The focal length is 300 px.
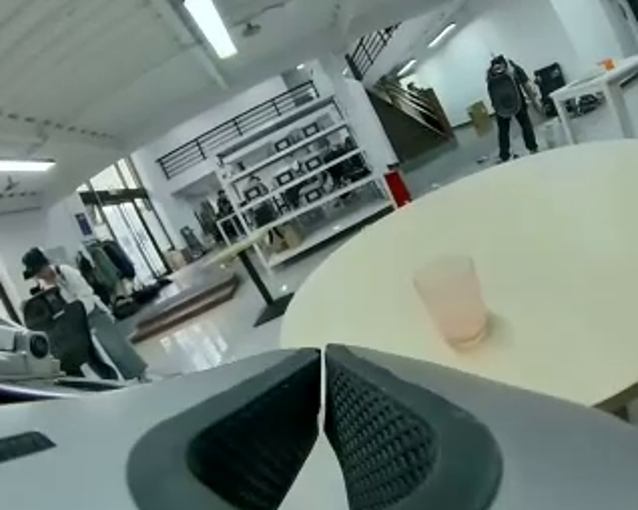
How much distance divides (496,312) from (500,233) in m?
0.258

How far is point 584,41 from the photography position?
10.279ft

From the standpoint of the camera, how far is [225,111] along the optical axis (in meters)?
4.490

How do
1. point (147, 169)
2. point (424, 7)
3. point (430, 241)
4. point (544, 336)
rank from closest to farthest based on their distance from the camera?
point (544, 336), point (430, 241), point (424, 7), point (147, 169)

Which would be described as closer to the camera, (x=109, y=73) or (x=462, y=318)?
(x=462, y=318)

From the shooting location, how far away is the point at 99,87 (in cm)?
253.5

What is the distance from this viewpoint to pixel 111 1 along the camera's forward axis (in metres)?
1.518

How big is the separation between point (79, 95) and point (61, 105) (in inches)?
9.34

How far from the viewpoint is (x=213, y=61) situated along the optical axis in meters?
3.124

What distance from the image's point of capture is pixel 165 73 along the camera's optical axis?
2.988 m

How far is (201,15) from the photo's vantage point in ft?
6.052

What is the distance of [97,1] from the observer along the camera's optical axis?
1436 mm

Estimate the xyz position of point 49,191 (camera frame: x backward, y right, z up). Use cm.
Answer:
(-404.8, -458.2, 85.7)

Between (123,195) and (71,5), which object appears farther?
(123,195)

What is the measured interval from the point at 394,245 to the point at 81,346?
2071mm

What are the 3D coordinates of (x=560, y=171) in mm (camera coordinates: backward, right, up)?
(-656, 650, 196)

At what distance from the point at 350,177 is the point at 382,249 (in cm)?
373.7

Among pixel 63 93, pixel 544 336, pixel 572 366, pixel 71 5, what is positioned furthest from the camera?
pixel 63 93

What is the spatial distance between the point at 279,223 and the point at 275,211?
0.898 ft

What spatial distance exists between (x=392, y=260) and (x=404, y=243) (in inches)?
3.41

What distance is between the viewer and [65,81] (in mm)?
2095

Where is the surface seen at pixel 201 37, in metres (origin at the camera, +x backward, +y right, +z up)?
(-2.536, -1.273, 2.245)

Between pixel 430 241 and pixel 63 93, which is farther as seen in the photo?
pixel 63 93
